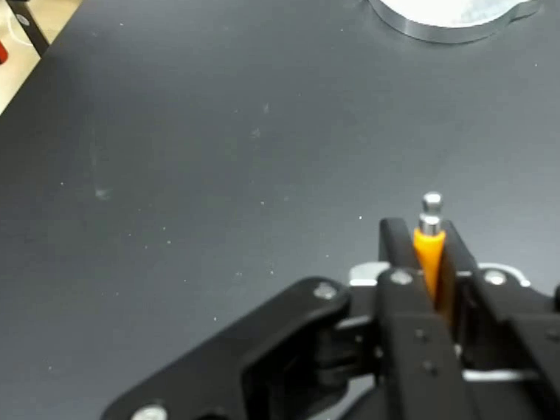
In this image, the depth of point (471,414) is roughly 3 in.
The picture puts point (141,278) at a depth of 15 in.
The vector from point (242,109) to point (210,325) has a length of 7 in.
Seen from the camera, point (113,305) lies at a depth of 15 in.
In the comparison between point (210,325) and point (242,109), the closer to the camera is point (210,325).
Point (554,417) lies at a distance from point (141,278) of about 13 in.
Looking through the camera, point (554,417) is about 3 in away.
